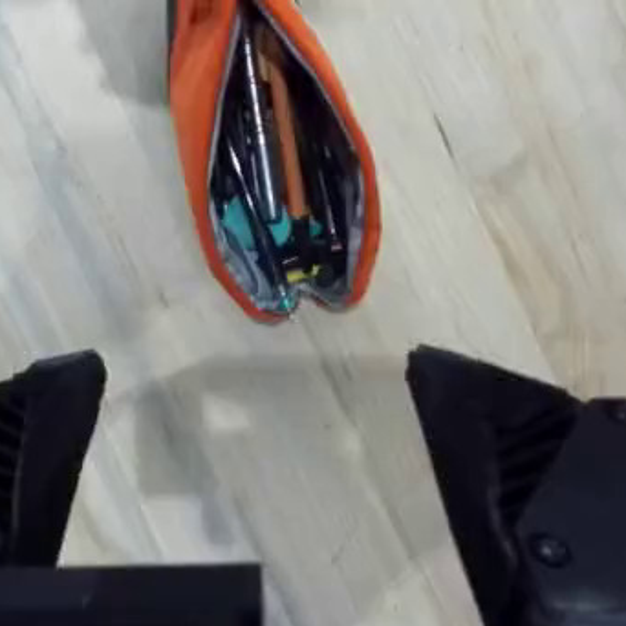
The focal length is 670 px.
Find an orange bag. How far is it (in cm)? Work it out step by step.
Position in the image: (240, 39)
Edge pixels: (184, 168), (364, 134)
Span in pixels = √((364 - 184)² + (168 - 134)²) = 183 px
True span ≈ 9.3 cm
Depth = focal length · true span / span in pixels = 670 · 9.3 / 183 = 34.0 cm
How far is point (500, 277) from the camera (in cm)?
43.8
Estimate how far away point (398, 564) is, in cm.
43.9
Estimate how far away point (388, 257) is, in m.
0.436
